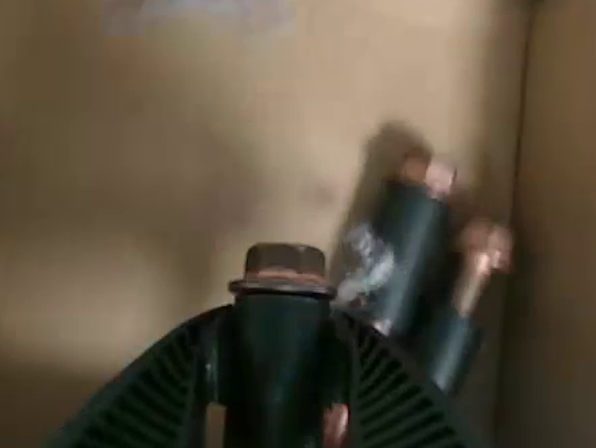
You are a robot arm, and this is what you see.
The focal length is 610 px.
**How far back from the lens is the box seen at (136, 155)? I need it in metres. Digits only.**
0.162

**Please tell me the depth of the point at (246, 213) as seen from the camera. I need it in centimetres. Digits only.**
16.3

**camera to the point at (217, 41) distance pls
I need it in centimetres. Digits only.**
16.5

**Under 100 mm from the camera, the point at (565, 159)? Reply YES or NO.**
NO

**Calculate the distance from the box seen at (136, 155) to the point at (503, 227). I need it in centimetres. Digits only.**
10.2

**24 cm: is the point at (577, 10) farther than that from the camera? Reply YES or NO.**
NO

